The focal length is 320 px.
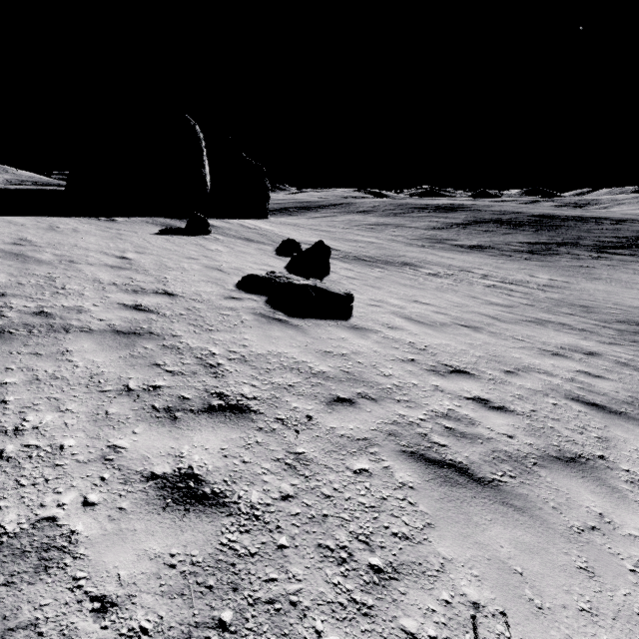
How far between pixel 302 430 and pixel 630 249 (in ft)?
149

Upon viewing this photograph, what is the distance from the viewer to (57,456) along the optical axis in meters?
2.45

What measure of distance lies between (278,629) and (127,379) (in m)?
2.82

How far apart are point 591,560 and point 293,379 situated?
3.21 metres

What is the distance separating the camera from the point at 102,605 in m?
1.67

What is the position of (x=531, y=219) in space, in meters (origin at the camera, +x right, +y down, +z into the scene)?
(33.10, -15.65, 49.84)

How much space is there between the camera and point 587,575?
236 cm

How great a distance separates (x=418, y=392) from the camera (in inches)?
181

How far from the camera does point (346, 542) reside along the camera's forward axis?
88.2 inches

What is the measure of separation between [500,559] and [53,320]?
580 centimetres

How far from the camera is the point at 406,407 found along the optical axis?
413 cm

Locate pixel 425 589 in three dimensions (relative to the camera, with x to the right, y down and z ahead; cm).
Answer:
(68, 173, 205)

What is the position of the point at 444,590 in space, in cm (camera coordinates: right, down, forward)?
(81, 175, 206)

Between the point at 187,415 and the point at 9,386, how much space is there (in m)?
1.70

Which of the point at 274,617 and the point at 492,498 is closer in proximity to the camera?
the point at 274,617

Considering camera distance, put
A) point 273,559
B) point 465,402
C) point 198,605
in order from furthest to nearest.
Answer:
point 465,402
point 273,559
point 198,605

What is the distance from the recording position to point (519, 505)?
2.89 meters

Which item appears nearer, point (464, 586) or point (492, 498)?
point (464, 586)

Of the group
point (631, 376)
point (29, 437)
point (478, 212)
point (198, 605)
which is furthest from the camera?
point (478, 212)

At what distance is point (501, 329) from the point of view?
9.56 meters

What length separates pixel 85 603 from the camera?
5.45 feet

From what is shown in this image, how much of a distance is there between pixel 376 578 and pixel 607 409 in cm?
569

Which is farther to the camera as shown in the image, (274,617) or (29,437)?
(29,437)
